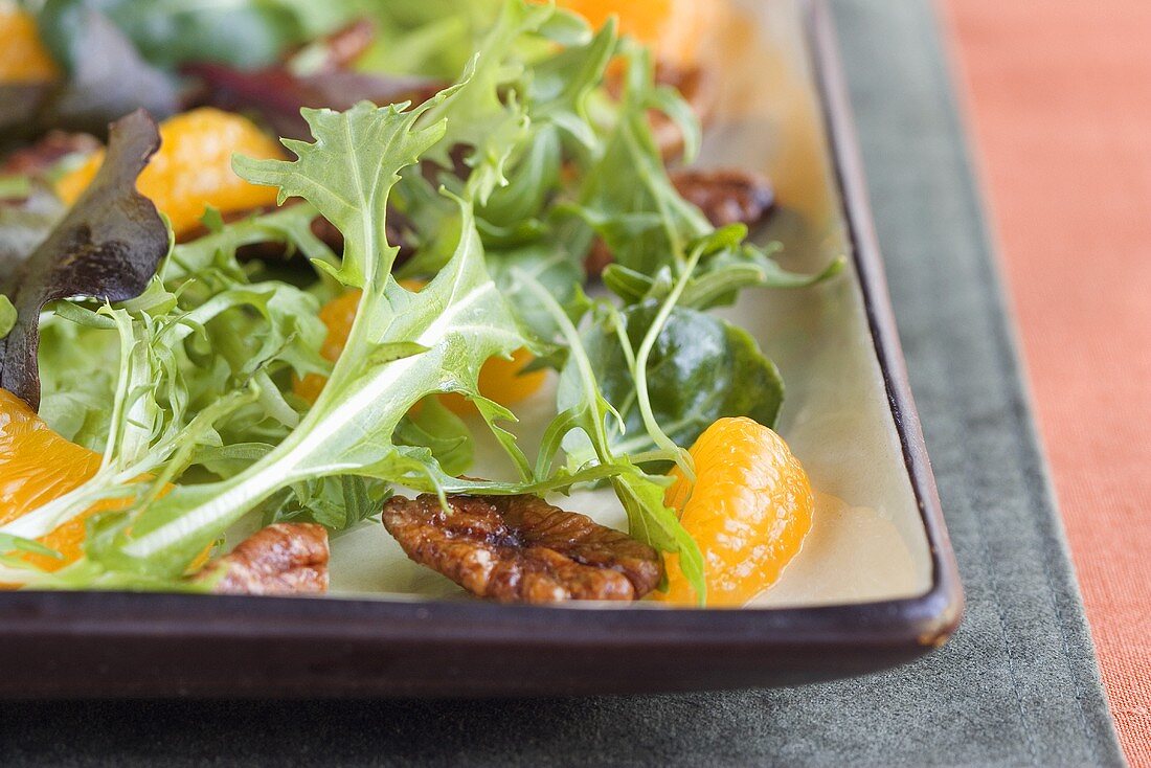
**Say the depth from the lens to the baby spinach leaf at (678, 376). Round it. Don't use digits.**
nine inches

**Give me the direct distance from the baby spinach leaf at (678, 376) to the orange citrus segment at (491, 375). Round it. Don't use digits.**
one inch

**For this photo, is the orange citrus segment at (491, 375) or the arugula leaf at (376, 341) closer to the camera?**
the arugula leaf

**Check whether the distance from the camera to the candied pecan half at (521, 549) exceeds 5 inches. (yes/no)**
yes

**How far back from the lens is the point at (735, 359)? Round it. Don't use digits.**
nine inches

